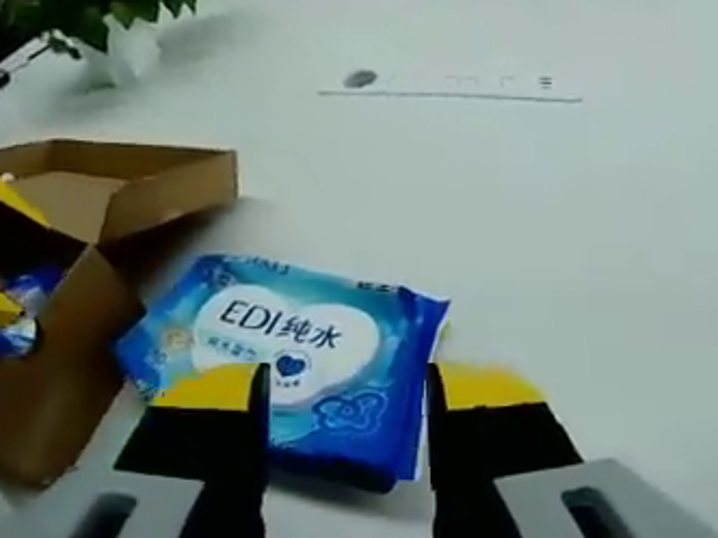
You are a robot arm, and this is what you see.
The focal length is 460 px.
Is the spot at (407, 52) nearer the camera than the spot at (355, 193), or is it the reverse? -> In the comparison between the spot at (407, 52) and the spot at (355, 193), the closer to the camera is the spot at (355, 193).
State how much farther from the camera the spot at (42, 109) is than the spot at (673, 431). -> The spot at (42, 109) is farther from the camera than the spot at (673, 431) by 49.6 centimeters.
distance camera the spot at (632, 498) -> From the viewpoint of this photo, the spot at (632, 498) is 5.6 centimeters away.
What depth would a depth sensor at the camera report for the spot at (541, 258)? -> From the lens, the spot at (541, 258) is about 29.3 centimeters away.
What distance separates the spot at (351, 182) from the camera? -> The distance between the lens and the spot at (351, 182) is 38.1 centimeters.
